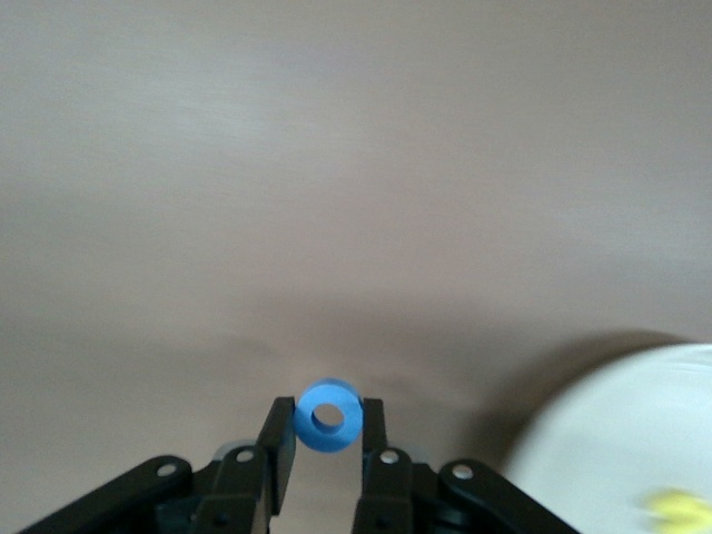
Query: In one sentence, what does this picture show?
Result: A black two-fingered gripper holds a blue ring over a plain greyish surface, with part of a round white plate-like object bearing something yellow at the lower right.
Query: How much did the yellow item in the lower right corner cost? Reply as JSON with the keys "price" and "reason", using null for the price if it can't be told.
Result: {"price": null, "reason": "The photo does not show what the item cost."}
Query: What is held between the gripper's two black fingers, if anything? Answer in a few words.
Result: A blue ring
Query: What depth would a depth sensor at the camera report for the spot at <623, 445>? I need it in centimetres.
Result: 22.7 cm
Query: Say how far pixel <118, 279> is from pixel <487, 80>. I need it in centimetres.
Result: 21.2 cm
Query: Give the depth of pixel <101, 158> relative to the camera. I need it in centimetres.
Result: 21.2 cm
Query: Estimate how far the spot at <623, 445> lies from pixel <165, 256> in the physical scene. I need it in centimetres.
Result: 26.0 cm
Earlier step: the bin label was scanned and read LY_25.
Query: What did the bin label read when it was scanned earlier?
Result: The bin label read LY_25.
